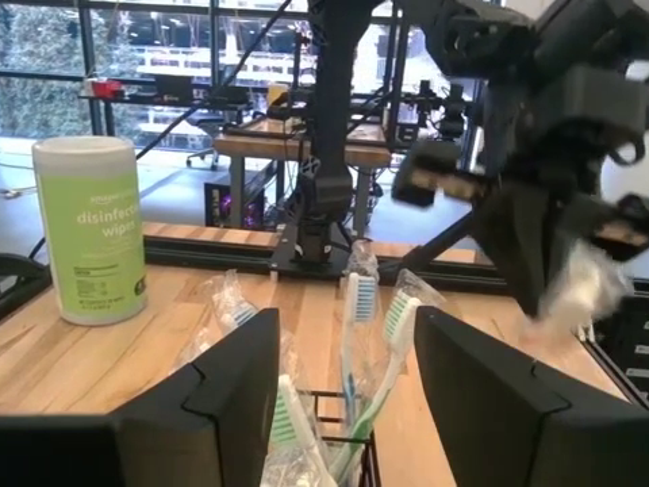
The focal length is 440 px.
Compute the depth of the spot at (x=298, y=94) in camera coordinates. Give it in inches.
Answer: Approximately 80.5 in.
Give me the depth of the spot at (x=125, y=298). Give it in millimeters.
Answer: The spot at (x=125, y=298) sits about 531 mm away.
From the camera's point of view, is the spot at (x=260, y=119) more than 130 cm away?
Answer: Yes
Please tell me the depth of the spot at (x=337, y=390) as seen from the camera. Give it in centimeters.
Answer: The camera is 45.3 cm from the spot at (x=337, y=390).
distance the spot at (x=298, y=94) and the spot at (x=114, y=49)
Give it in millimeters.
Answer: It's about 3184 mm.
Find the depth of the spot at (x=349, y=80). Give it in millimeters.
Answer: Approximately 580 mm.
